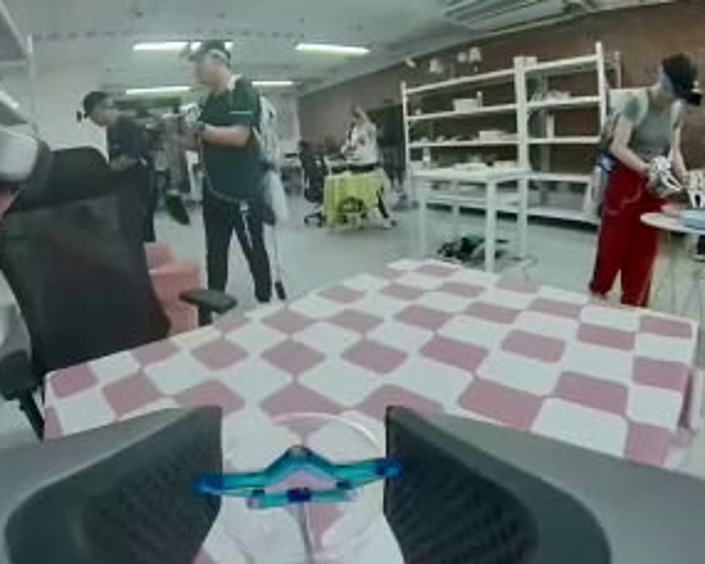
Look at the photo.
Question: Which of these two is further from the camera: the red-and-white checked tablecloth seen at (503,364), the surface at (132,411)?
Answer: the red-and-white checked tablecloth seen at (503,364)

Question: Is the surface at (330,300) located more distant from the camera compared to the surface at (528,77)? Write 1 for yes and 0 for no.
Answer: 0

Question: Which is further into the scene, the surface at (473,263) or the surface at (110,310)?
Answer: the surface at (473,263)

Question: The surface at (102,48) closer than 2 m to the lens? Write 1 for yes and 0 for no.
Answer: 0

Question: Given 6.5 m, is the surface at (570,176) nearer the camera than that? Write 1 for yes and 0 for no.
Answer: 1

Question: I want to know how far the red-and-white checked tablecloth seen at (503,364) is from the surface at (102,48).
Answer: 5.85 m

